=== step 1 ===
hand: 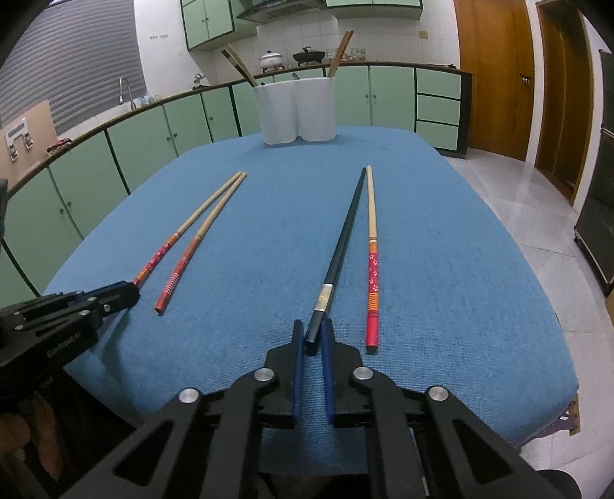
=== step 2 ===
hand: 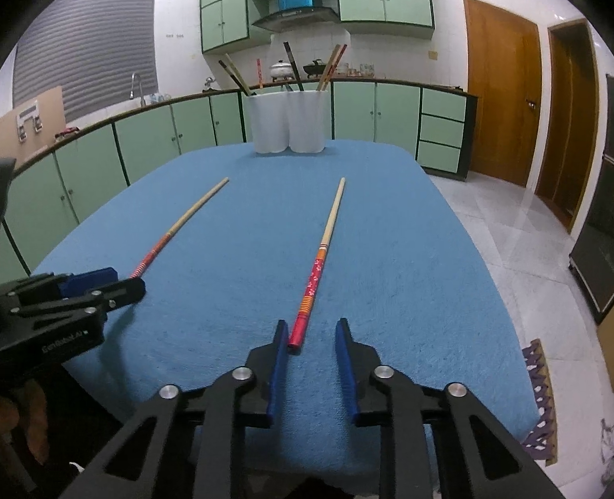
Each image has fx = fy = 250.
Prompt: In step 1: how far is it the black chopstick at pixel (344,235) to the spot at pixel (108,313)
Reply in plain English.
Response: The real-world distance between the black chopstick at pixel (344,235) and the spot at pixel (108,313) is approximately 18.7 cm.

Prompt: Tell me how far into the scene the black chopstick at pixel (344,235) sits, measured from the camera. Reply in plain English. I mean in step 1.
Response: By my estimate, the black chopstick at pixel (344,235) is 18.5 cm from the camera.

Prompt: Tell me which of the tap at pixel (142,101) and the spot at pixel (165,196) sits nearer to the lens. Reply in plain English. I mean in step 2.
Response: Between the tap at pixel (142,101) and the spot at pixel (165,196), the one more in the foreground is the spot at pixel (165,196).

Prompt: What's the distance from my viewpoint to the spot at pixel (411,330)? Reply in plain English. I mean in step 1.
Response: Relative to the camera, the spot at pixel (411,330) sits at a depth of 11.9 cm.

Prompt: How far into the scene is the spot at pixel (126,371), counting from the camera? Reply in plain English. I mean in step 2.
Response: Looking through the camera, the spot at pixel (126,371) is about 10.3 cm away.

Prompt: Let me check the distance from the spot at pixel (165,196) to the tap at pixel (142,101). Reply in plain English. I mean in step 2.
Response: Between the spot at pixel (165,196) and the tap at pixel (142,101), the distance is 202.7 cm.

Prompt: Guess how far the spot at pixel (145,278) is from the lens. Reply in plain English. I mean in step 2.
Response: Looking through the camera, the spot at pixel (145,278) is about 17.0 cm away.

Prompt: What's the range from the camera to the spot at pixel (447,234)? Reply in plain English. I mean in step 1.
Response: The depth of the spot at pixel (447,234) is 17.7 cm.

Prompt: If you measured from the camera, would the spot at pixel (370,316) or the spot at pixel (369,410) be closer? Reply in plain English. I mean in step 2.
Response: Weighing the spot at pixel (370,316) against the spot at pixel (369,410) for camera distance, the nearer is the spot at pixel (369,410).

